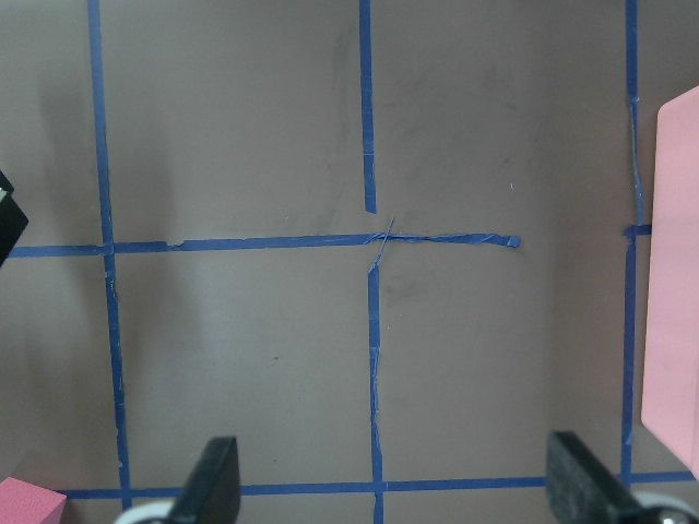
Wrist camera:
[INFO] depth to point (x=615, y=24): 44.2 centimeters.
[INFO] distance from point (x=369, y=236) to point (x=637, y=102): 26.5 centimeters.
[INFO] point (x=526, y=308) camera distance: 46.6 centimeters.
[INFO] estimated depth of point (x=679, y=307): 41.1 centimeters.
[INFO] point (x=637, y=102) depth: 44.8 centimeters.
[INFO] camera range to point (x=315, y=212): 46.1 centimeters.
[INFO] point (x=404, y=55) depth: 44.7 centimeters.
